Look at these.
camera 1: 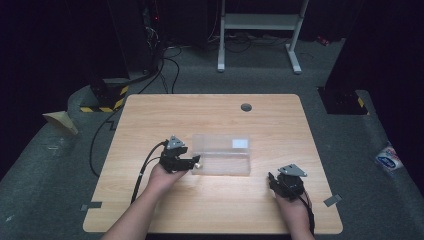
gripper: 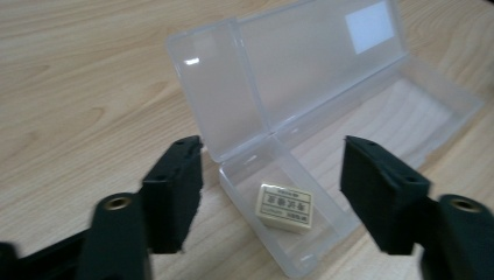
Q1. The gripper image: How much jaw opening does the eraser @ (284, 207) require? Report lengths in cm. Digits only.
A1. 3.3

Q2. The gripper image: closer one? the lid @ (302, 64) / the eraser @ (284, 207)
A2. eraser

